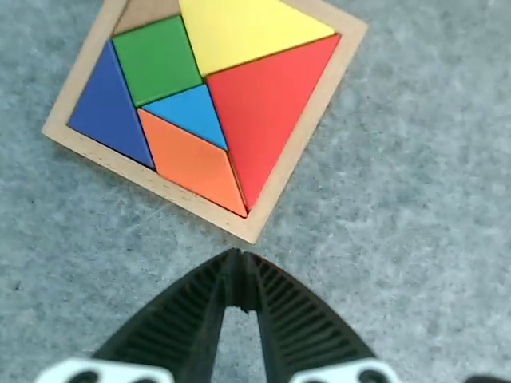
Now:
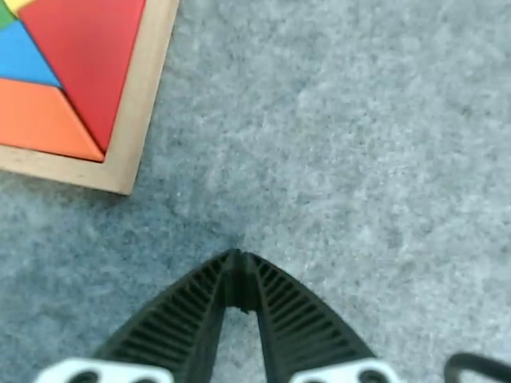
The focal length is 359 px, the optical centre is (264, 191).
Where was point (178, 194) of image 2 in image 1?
[289, 251]
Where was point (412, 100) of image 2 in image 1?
[485, 233]
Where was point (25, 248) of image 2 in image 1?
[171, 258]
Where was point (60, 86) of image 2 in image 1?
[227, 150]
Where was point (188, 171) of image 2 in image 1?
[301, 236]
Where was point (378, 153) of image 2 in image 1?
[445, 265]
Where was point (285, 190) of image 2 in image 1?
[368, 272]
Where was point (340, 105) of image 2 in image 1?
[430, 221]
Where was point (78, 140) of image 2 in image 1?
[232, 196]
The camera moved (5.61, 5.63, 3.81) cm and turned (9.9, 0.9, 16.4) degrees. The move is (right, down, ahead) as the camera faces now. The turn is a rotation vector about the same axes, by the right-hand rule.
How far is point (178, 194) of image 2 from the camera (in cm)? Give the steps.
Match in image 1: (289, 251)
Lens distortion: small
Corrected for the turn = (289, 251) rotated by (-9.9, -0.9, -16.4) degrees = (310, 307)
Disparity in x = 310 - 178 = 132 px
Pixels from centre = 310 - 264 = 46 px
Depth = (focal length × move right - pixels from centre × move ahead) / disparity = (359 × 5.61 - 46 × 3.81) / 132 = (2013.99 - 175.26) / 132 = 1838.73 / 132 = 13.9 cm
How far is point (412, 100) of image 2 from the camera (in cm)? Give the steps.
Match in image 1: (485, 233)
Lens distortion: small
Corrected for the turn = (485, 233) rotated by (-9.9, -0.9, -16.4) degrees = (493, 231)
Disparity in y = 231 - 100 = 131 px
Pixels from centre = 231 - 191 = 40 px
Depth = (focal length × move down - pixels from centre × move ahead) / disparity = (359 × 5.63 - 40 × 3.81) / 131 = (2021.17 - 152.4) / 131 = 1868.77 / 131 = 14.3 cm
